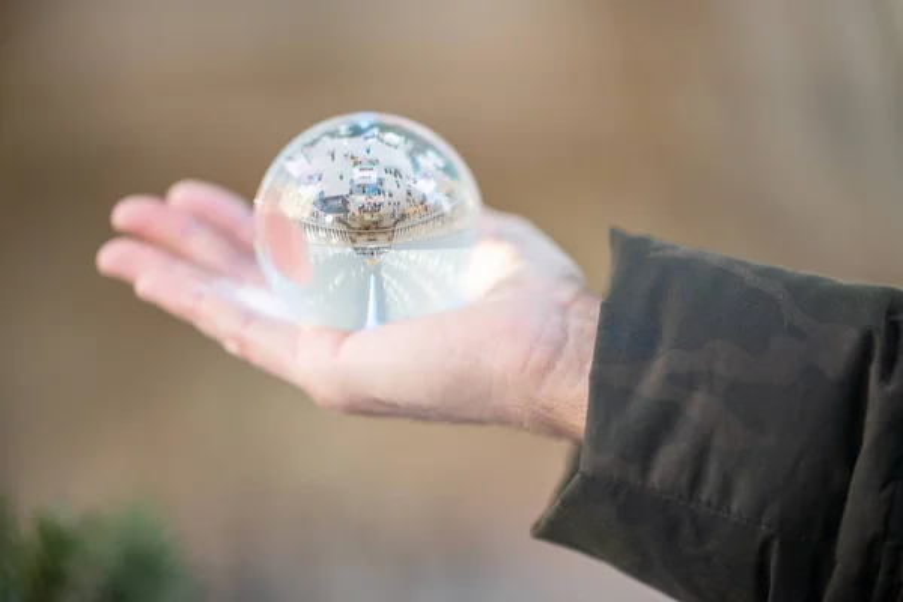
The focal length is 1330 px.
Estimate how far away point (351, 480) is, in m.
0.670
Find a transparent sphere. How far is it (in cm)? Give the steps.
Pixel: (366, 221)
Endpoints: (258, 252), (477, 191)
Size in pixels = sqrt((477 - 258)**2 + (252 - 191)**2) = 227 px
Actual size ~ 8.0 cm
Distance from the camera = focal length * actual size / size in pixels = 1330 * 8.0 / 227 = 46.9 cm
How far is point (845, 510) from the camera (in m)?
0.370
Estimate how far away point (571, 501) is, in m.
0.397
